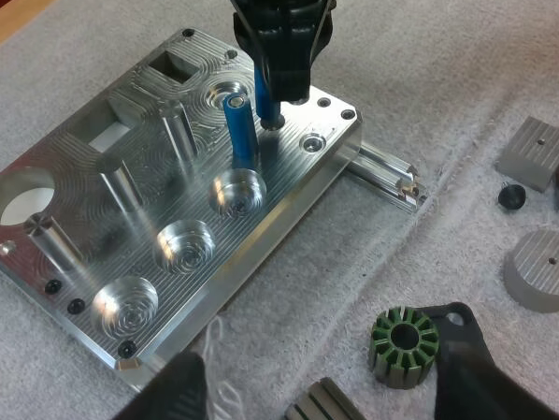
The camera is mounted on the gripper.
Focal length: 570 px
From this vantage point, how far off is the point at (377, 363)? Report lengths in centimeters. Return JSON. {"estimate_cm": 33.6}
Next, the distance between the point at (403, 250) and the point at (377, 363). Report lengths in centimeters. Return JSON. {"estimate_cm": 9.5}
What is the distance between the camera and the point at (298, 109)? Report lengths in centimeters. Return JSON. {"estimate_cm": 40.8}
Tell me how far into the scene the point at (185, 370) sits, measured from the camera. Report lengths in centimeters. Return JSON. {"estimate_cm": 9.7}
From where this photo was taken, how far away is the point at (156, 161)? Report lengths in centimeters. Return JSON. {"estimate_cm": 39.4}
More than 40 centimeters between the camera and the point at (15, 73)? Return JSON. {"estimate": true}
